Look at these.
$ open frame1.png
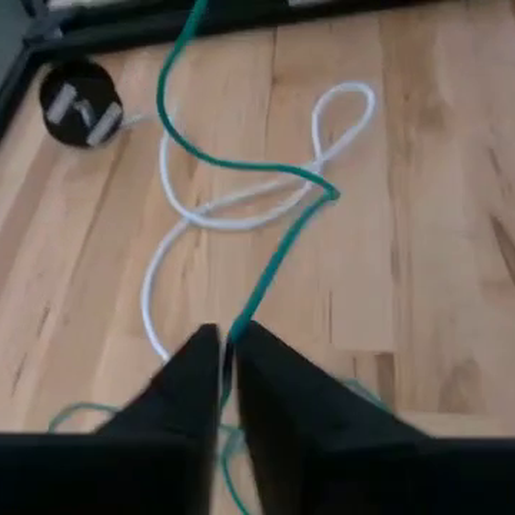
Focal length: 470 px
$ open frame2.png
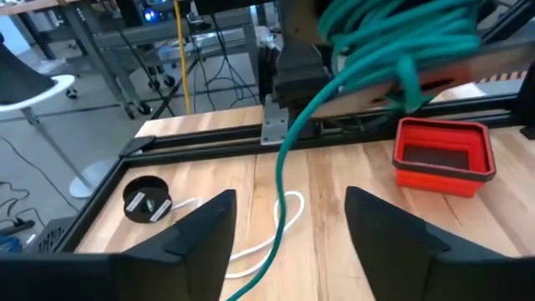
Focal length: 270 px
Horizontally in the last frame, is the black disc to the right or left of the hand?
left
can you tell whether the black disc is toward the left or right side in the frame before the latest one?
left
